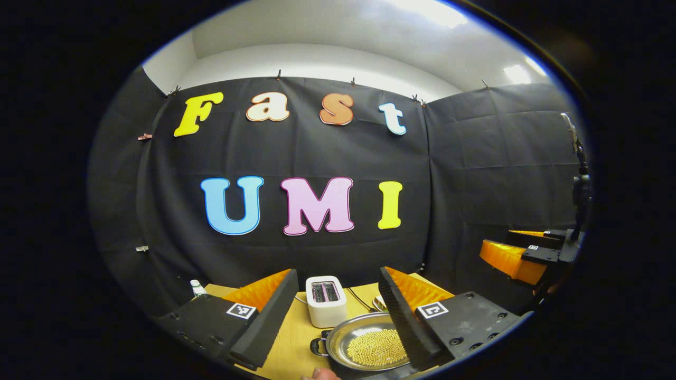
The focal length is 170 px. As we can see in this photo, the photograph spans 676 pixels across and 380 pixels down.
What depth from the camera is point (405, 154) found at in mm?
935

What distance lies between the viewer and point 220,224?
2.065ft

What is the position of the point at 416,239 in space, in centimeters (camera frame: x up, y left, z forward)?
(-32.5, -48.8, 92.5)

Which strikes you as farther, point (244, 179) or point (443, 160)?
point (443, 160)

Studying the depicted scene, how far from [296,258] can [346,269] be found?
0.26m

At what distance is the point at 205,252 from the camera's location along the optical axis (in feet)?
1.93

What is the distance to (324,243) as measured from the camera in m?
0.77

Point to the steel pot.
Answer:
[369, 345]

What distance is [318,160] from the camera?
780 millimetres

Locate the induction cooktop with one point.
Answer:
[364,373]

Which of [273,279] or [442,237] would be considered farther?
[442,237]

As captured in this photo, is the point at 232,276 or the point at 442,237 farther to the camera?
the point at 442,237

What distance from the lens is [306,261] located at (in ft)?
2.42

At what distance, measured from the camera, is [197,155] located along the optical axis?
0.60m

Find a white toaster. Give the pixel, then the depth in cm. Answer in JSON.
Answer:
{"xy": [326, 300], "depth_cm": 42.0}

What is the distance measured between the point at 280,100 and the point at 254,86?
216 mm

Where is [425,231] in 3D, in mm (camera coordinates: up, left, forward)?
(-279, -563, 950)

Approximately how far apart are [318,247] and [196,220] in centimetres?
62.2

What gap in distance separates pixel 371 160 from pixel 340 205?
1.037 feet

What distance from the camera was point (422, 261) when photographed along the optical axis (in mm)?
932
